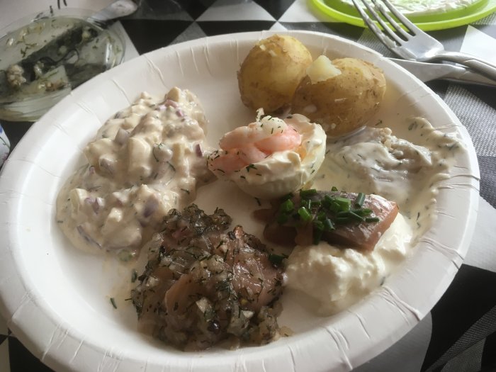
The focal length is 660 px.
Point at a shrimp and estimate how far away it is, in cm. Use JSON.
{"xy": [253, 144], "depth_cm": 30.6}
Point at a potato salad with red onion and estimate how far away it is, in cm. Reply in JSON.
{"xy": [136, 173], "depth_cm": 31.4}
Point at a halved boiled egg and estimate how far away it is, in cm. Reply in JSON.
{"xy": [271, 155], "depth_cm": 30.3}
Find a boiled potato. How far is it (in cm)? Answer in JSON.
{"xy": [339, 93], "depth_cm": 32.0}
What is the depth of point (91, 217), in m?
0.31
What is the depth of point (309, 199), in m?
0.29
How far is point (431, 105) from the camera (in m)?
0.32
